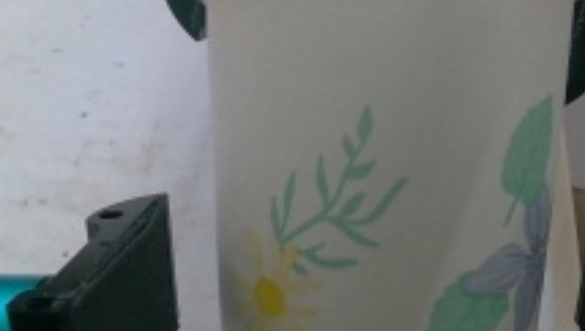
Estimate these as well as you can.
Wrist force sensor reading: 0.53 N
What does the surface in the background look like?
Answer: A pale, whitish surface with faint marks.
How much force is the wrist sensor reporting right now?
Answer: The wrist sensor is reporting 0.53 N.
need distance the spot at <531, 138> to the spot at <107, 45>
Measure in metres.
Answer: 0.259 meters
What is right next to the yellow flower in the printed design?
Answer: A green leafy sprig.
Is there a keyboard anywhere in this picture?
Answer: No, there isn't a keyboard in view.
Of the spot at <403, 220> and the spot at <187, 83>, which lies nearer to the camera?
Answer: the spot at <403, 220>
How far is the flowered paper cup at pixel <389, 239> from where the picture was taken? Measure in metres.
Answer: 0.069 meters
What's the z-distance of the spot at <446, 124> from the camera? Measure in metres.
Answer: 0.067 meters
